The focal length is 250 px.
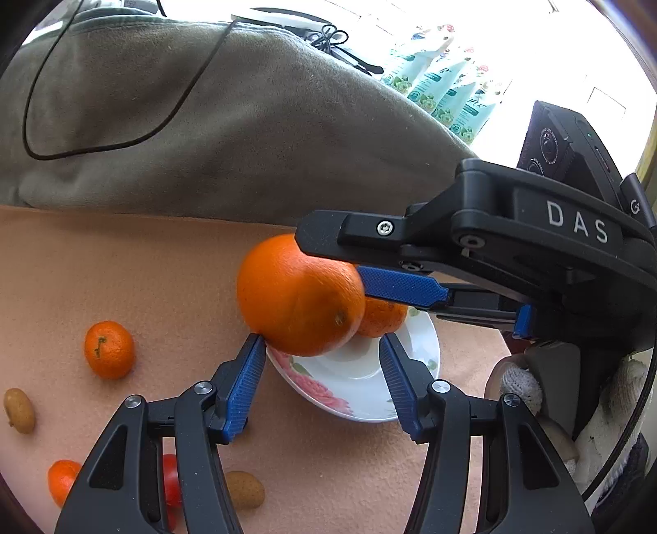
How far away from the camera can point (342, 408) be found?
0.145 m

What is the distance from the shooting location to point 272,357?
5.79 inches

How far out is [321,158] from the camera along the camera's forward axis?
20.4 cm

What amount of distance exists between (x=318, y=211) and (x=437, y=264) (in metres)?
0.049

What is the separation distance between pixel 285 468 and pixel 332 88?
0.274 m

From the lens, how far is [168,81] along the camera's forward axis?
11.7 cm

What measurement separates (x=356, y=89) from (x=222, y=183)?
0.448ft

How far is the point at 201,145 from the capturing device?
15.5 cm

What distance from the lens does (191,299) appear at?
17.8 centimetres

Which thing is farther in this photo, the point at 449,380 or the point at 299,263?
the point at 449,380

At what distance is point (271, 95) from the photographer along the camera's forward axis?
150mm

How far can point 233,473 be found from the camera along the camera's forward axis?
0.101 metres

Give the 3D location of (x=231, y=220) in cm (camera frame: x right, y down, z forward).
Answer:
(-8.9, -5.1, 23.0)

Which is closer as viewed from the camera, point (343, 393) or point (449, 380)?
point (343, 393)

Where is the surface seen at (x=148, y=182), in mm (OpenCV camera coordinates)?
(-142, -73, 159)

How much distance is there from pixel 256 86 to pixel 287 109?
0.100 ft

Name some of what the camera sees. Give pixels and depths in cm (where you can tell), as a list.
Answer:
- held orange (299, 295): 10.1 cm
- mandarin (109, 350)
- plate (353, 390): 17.6 cm
- black cable (106, 148)
- grey blanket (205, 136): 15.3 cm

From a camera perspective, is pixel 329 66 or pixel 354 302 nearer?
pixel 354 302
